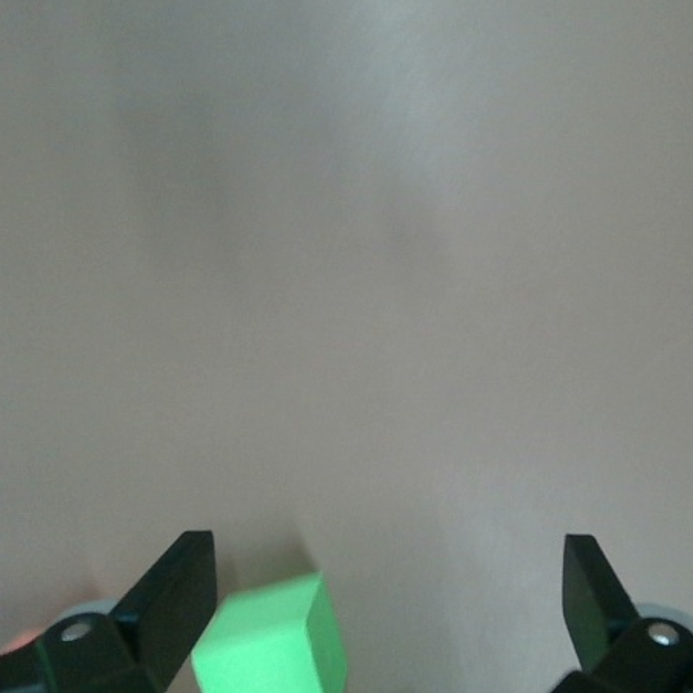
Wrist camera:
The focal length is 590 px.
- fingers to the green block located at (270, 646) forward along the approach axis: 12.9 cm.
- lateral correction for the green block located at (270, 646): Left.
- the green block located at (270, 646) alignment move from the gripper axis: 7.0 cm to the left, 10.5 cm down.
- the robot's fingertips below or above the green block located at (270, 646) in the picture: Above.
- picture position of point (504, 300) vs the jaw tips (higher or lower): Higher.
